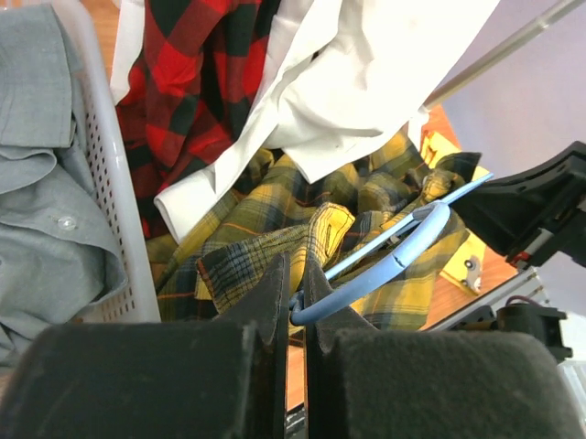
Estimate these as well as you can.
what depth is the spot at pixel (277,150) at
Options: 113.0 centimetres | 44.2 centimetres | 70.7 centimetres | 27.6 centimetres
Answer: 44.2 centimetres
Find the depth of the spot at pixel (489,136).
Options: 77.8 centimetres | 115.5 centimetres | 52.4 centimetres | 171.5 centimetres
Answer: 77.8 centimetres
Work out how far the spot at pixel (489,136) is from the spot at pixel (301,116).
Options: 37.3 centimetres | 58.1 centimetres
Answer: 58.1 centimetres
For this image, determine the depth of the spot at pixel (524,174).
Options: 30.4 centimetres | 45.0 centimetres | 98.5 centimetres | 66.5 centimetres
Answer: 30.4 centimetres
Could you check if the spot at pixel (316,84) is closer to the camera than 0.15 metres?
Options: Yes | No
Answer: No
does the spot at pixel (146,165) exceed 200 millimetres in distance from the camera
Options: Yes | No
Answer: Yes
